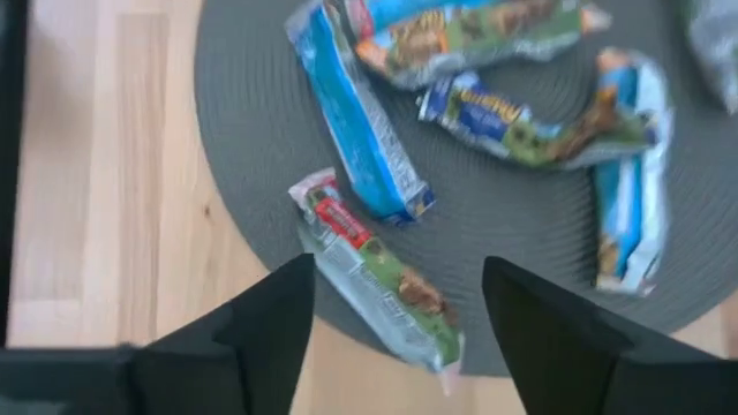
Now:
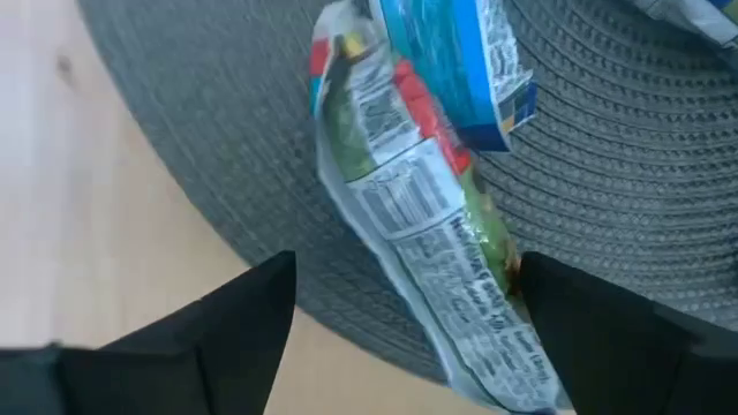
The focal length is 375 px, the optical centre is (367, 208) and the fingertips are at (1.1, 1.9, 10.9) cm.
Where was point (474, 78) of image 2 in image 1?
[392, 191]
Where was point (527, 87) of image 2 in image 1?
[425, 190]
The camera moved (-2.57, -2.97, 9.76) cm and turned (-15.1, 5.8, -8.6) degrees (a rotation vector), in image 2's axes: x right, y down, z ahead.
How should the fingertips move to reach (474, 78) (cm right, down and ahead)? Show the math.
Same point in image 1: (392, 191)
Lens distortion: small
Without the rotation = (392, 191) rotated by (15.1, -5.8, 8.6) degrees = (364, 90)
Shift in x = 364 − 474 = -110 px
Pixels from centre = 364 − 367 = -3 px
Depth = (focal length × move right − pixels from centre × move ahead) / shift = (375 × (-2.57) − (-3) × 9.76) / (-110) = (-963.75 − (-29.28)) / (-110) = -934.47 / (-110) = 8.5 cm
Right of the camera = (x − centre x) × depth / focal length = (474 − 367) × 8.5 / 375 = 2.4 cm
Down from the camera = (y − centre y) × depth / focal length = (78 − 208) × 8.5 / 375 = -2.9 cm
From the fingertips = (right, down, depth) − fingertips = (2.4, -2.9, 8.5) − (1.1, 1.9, 10.9) = (1.3, -4.8, -2.4) cm
Between the fingers? no
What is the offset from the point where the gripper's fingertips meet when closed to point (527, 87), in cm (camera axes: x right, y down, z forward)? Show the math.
Same point in image 1: (425, 190)
Lens distortion: small
Without the rotation = (425, 190) rotated by (15.1, -5.8, 8.6) degrees = (398, 95)
Shift in x = 398 − 527 = -129 px
Pixels from centre = 398 − 367 = 31 px
Depth = (focal length × move right − pixels from centre × move ahead) / shift = (375 × (-2.57) − 31 × 9.76) / (-129) = (-963.75 − 302.56) / (-129) = -1266.31 / (-129) = 9.8 cm
Right of the camera = (x − centre x) × depth / focal length = (527 − 367) × 9.8 / 375 = 4.2 cm
Down from the camera = (y − centre y) × depth / focal length = (87 − 208) × 9.8 / 375 = -3.2 cm
From the fingertips = (right, down, depth) − fingertips = (4.2, -3.2, 9.8) − (1.1, 1.9, 10.9) = (3.1, -5.1, -1.1) cm
Between the fingers? no
